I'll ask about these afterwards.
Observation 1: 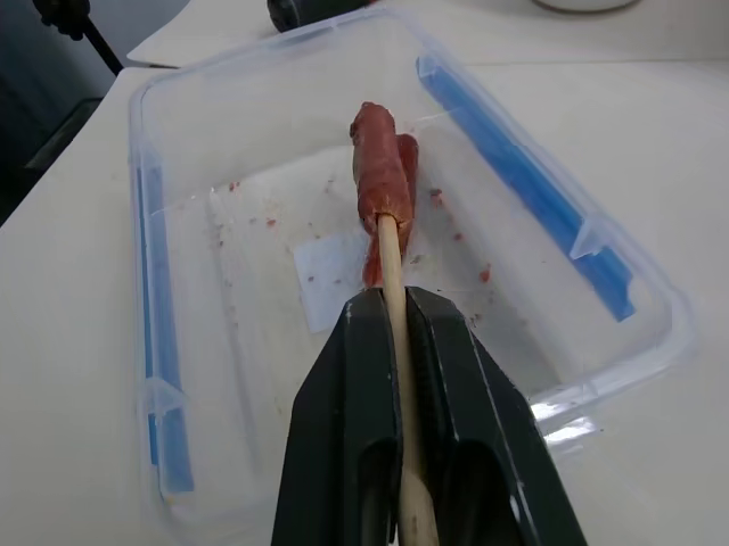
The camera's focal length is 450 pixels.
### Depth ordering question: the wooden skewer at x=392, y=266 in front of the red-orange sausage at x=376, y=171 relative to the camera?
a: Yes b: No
a

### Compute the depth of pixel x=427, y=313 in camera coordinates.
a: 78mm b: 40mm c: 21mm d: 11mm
a

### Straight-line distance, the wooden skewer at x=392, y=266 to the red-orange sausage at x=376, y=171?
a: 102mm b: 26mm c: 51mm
c

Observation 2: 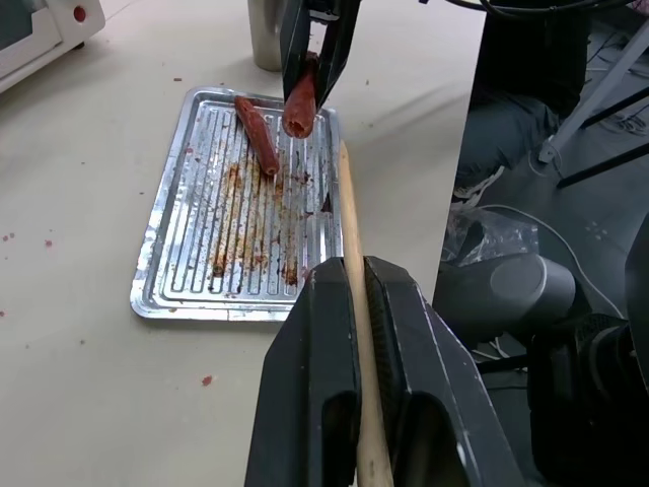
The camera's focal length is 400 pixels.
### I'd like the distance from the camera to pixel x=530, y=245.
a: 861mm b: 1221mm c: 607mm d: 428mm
b

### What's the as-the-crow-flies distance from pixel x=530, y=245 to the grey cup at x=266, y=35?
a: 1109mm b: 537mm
a

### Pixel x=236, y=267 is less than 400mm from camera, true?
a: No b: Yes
b

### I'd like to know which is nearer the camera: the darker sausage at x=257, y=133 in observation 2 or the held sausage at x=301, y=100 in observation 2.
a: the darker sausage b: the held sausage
b

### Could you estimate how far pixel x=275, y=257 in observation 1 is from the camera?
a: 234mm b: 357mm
a

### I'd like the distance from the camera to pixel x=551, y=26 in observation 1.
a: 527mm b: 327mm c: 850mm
b

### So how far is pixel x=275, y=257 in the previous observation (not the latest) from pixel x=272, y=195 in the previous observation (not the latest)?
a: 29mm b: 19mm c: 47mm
c

